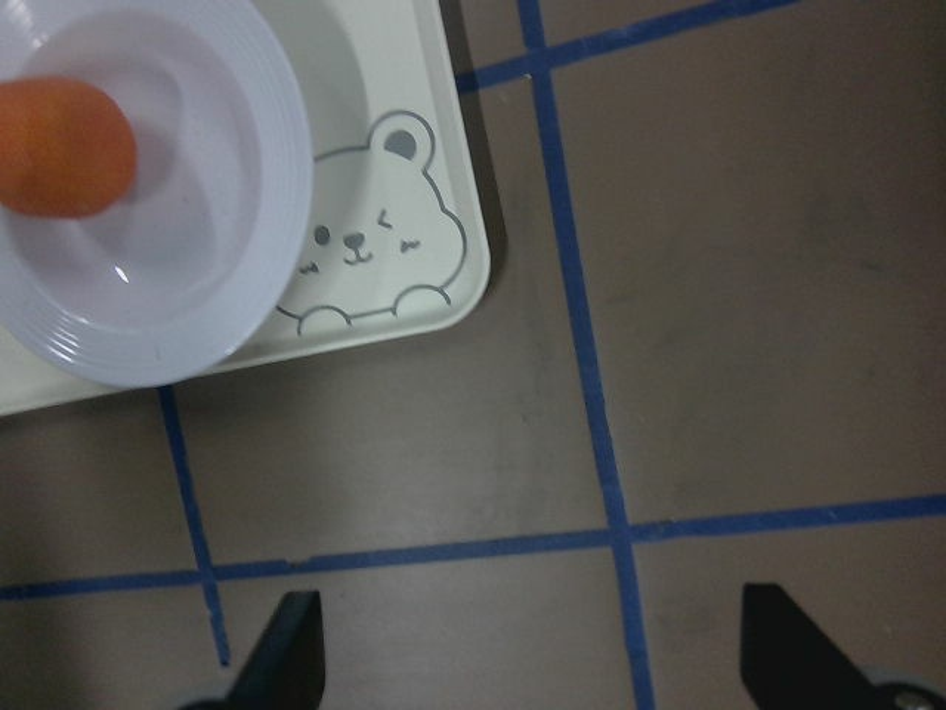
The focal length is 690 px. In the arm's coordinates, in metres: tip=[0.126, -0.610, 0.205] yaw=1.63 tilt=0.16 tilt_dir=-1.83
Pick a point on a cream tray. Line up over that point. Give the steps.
Cream tray: at (414, 176)
Where the gripper would land: (560, 440)
Gap right in the image ≈ -0.072 m
Gap up in the image ≈ 0.138 m
Image right, in the arm's axes = (cos(yaw), sin(yaw)) = (cos(1.63), sin(1.63)) = (-0.059, 0.998)
Image up, in the arm's axes = (-sin(yaw), cos(yaw)) = (-0.998, -0.059)
Move = gap right * image right + gap up * image up = -0.072 * (-0.059, 0.998) + 0.138 * (-0.998, -0.059) = (-0.133, -0.080) m
New position = tip + move = (0.126, -0.610) + (-0.133, -0.080) = (-0.007, -0.690) m
Distance to move = sqrt((-0.133)^2 + (-0.080)^2) = 0.155 m
Lined up before moving (within 0.02 m)? 0.155 >= 0.02, so no
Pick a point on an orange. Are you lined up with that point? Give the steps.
Orange: at (61, 150)
Where the gripper would land: (560, 440)
Gap right in the image ≈ -0.229 m
Gap up in the image ≈ 0.150 m
Image right, in the arm's axes = (cos(yaw), sin(yaw)) = (cos(1.63), sin(1.63)) = (-0.059, 0.998)
Image up, in the arm's axes = (-sin(yaw), cos(yaw)) = (-0.998, -0.059)
Move = gap right * image right + gap up * image up = -0.229 * (-0.059, 0.998) + 0.150 * (-0.998, -0.059) = (-0.136, -0.237) m
New position = tip + move = (0.126, -0.610) + (-0.136, -0.237) = (-0.010, -0.847) m
Distance to move = sqrt((-0.136)^2 + (-0.237)^2) = 0.273 m
Lined up (within 0.02 m)? 0.273 >= 0.02, so no
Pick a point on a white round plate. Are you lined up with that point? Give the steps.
White round plate: at (209, 266)
Where the gripper would land: (560, 440)
Gap right in the image ≈ -0.187 m
Gap up in the image ≈ 0.096 m
Image right, in the arm's axes = (cos(yaw), sin(yaw)) = (cos(1.63), sin(1.63)) = (-0.059, 0.998)
Image up, in the arm's axes = (-sin(yaw), cos(yaw)) = (-0.998, -0.059)
Move = gap right * image right + gap up * image up = -0.187 * (-0.059, 0.998) + 0.096 * (-0.998, -0.059) = (-0.085, -0.192) m
New position = tip + move = (0.126, -0.610) + (-0.085, -0.192) = (0.041, -0.802) m
Distance to move = sqrt((-0.085)^2 + (-0.192)^2) = 0.210 m
Lined up (within 0.02 m)? 0.210 >= 0.02, so no
